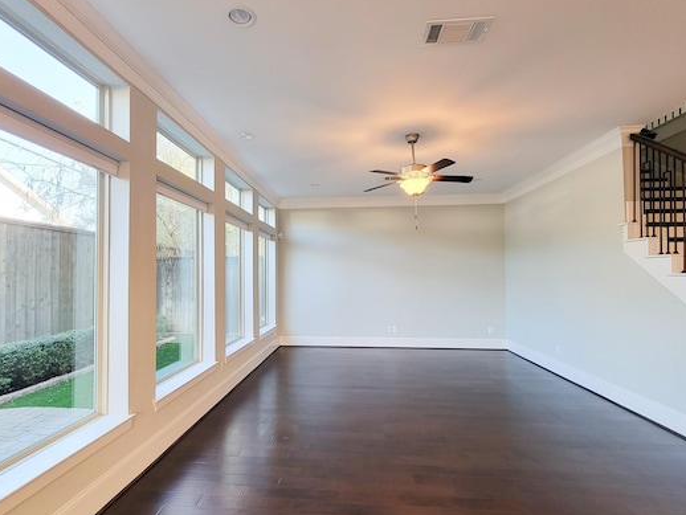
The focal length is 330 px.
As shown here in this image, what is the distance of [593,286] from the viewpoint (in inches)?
152

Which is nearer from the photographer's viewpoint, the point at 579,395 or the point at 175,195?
the point at 175,195

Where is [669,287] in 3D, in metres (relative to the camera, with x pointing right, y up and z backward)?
(3.04, -0.29, -2.96)

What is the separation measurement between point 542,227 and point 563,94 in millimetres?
2675

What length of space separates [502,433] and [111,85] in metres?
4.13

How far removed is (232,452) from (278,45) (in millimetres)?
3014

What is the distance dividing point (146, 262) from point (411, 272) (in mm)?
4802

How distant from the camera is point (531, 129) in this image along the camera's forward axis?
11.2ft

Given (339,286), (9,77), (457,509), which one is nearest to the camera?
(9,77)

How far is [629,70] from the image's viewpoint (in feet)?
7.91

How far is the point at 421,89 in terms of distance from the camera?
2650mm

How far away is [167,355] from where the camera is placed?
9.94 feet

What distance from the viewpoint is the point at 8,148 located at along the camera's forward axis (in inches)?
67.4

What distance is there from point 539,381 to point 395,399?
2.10 metres

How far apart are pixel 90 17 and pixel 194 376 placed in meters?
2.76

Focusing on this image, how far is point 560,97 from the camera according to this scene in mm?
2775

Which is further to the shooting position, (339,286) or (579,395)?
(339,286)

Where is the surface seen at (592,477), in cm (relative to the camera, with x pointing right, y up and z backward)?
(176, -155, -222)

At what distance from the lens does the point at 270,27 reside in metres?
2.01

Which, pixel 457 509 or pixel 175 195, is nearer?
pixel 457 509

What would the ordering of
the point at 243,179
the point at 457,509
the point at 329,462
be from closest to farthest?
1. the point at 457,509
2. the point at 329,462
3. the point at 243,179

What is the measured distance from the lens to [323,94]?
2.75 m

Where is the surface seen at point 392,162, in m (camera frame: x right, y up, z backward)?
(0.68, 1.27, -4.42)
